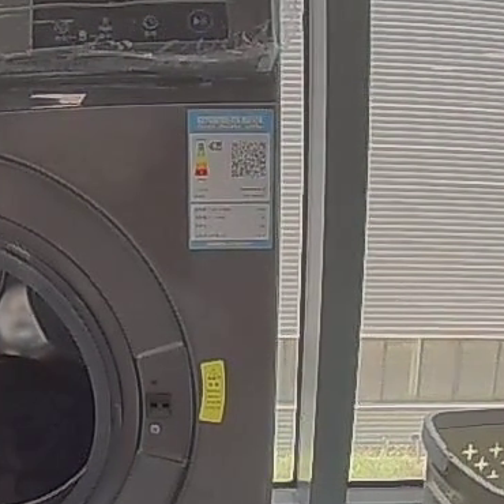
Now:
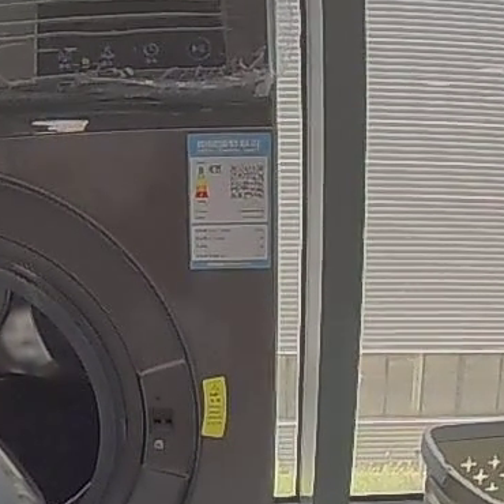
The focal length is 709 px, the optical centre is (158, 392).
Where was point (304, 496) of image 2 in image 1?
[302, 482]
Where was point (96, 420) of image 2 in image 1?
[91, 403]
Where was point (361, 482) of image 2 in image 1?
[359, 468]
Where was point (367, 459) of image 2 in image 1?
[364, 445]
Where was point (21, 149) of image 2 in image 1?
[16, 124]
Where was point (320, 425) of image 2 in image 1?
[319, 410]
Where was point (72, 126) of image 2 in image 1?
[69, 100]
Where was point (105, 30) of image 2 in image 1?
[103, 2]
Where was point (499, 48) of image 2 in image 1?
out of view
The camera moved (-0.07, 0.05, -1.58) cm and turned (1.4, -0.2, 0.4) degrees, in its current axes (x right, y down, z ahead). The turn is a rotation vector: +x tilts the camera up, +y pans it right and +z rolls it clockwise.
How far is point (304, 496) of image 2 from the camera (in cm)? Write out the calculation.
In image 1: (302, 482)
Lens distortion: small
With the camera's turn undone = (302, 482) rotated by (-1.4, 0.2, -0.4) degrees = (306, 499)
Disparity in y = 499 - 496 = 3 px, too small to triangulate
Depth by eye: about 125.5 cm
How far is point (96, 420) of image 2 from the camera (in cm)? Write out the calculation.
In image 1: (91, 403)
Lens distortion: small
With the camera's turn undone = (91, 403) rotated by (-1.4, 0.2, -0.4) degrees = (94, 421)
Disparity in x = 94 - 96 = -2 px, too small to triangulate
Depth by eye: about 64.0 cm
